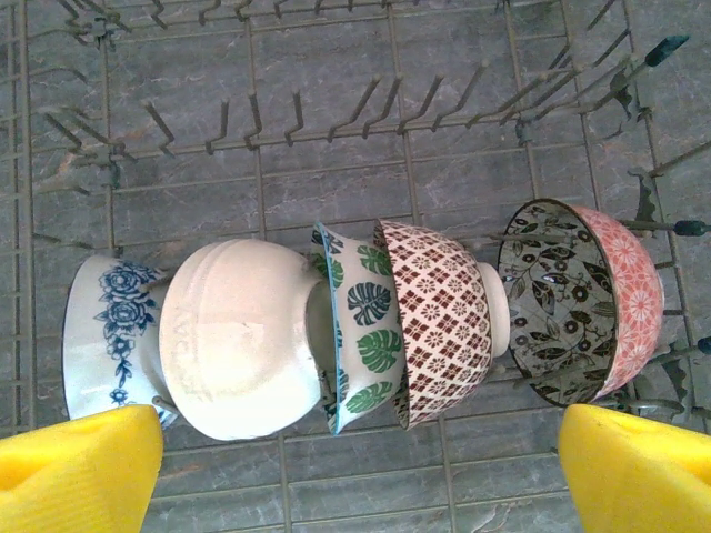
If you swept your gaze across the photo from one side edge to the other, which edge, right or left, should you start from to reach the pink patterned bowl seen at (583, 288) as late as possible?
Left
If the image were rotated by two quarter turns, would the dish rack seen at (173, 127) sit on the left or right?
Right
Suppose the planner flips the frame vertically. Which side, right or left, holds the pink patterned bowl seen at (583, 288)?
Right
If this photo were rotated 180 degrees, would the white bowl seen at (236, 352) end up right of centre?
Yes
